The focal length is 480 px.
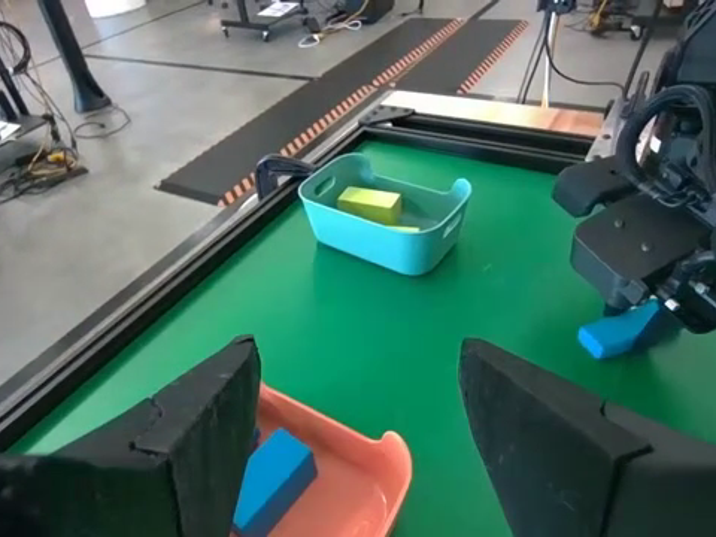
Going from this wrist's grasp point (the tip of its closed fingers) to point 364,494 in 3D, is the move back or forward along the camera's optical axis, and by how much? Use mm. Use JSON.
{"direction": "forward", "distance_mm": 189}

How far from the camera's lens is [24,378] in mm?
1499

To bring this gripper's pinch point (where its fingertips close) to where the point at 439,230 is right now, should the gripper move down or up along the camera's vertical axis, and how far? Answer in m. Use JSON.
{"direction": "up", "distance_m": 0.053}

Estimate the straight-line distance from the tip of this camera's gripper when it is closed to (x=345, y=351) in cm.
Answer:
29.0

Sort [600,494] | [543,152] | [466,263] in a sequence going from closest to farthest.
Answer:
[600,494] → [466,263] → [543,152]

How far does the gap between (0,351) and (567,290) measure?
1874 mm

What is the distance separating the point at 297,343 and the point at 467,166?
32.6 cm

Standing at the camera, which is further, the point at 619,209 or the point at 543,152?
the point at 543,152

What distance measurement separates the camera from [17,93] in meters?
2.853

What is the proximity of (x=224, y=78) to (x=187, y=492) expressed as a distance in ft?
12.504

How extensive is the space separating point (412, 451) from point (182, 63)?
166.07 inches

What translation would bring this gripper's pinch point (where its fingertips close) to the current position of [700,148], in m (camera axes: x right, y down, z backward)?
(0.170, -0.080, -0.146)

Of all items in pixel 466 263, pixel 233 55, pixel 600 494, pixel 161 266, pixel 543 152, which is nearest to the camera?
pixel 600 494

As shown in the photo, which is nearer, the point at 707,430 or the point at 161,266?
the point at 707,430

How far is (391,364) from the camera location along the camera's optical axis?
15.03 inches

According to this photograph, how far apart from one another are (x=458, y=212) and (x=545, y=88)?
34.96 inches

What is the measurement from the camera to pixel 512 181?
567mm

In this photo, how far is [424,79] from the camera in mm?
3038

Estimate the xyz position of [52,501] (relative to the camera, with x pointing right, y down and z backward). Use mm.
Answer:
(-24, 18, -35)

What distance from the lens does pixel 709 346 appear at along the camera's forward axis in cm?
37.5

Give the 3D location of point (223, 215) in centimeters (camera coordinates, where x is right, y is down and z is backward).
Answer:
(-60.7, -23.7, -212.6)

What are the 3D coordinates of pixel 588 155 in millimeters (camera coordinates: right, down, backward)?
(256, -126, -561)

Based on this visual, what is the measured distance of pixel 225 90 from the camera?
328.4 cm

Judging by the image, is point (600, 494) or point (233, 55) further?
point (233, 55)

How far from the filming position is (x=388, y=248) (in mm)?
441

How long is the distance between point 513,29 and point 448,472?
3.894 meters

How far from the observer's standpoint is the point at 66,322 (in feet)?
5.519
